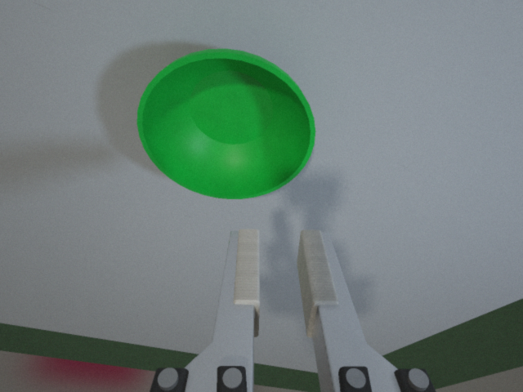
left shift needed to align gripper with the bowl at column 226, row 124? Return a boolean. True
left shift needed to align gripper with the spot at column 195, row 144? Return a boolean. True
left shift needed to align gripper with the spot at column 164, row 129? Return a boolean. True
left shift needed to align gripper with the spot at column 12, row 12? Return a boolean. True
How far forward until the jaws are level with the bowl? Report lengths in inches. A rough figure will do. Around 5 inches forward.
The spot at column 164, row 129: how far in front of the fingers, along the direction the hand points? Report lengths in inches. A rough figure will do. Roughly 4 inches ahead of the tips.
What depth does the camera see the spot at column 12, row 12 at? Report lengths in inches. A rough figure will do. 7 inches, roughly.
